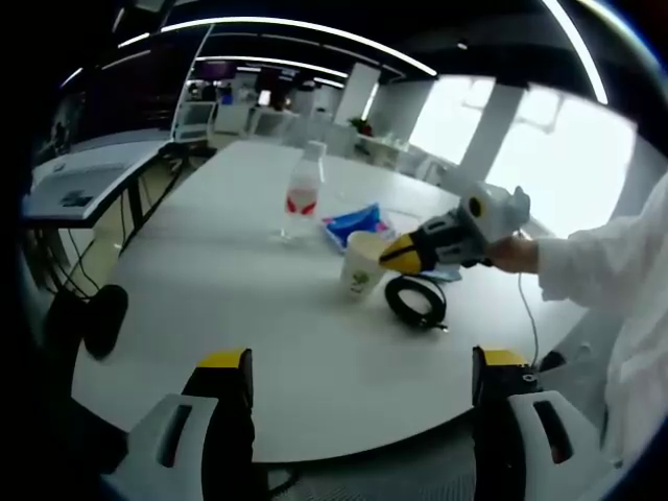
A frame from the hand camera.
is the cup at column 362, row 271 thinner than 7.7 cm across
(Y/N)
Y.

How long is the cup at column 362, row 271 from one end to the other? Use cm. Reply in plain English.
In real life, the cup at column 362, row 271 is about 9.6 cm long.

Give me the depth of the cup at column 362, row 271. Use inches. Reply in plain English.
The camera is separated from the cup at column 362, row 271 by 11.6 in.

